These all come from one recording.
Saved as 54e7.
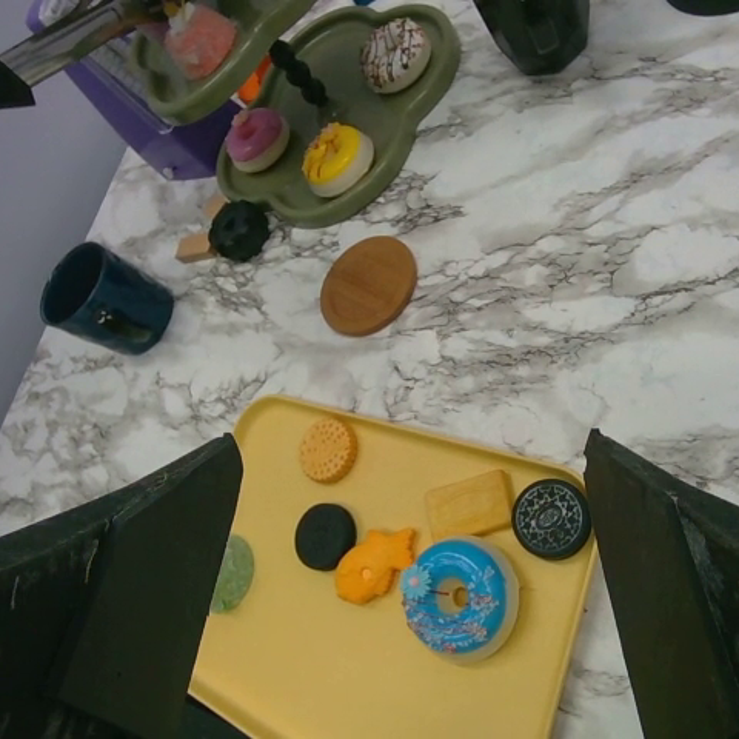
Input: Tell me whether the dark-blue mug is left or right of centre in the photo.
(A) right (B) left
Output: B
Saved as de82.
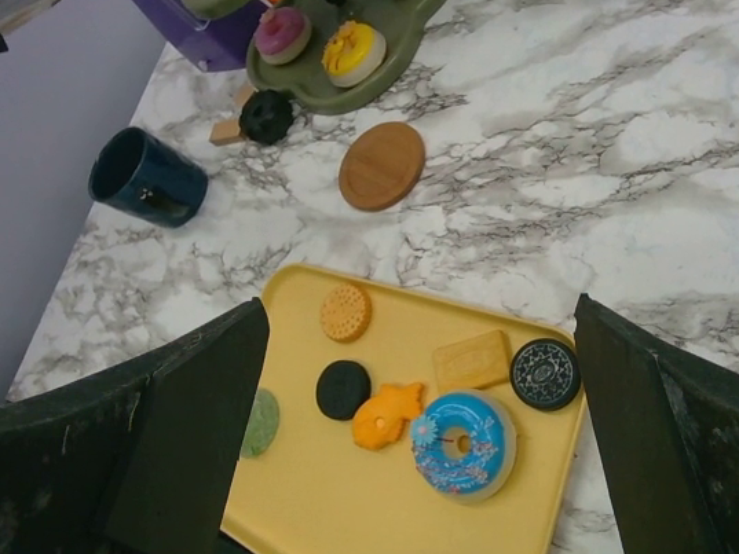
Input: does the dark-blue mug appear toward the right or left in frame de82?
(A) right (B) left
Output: B
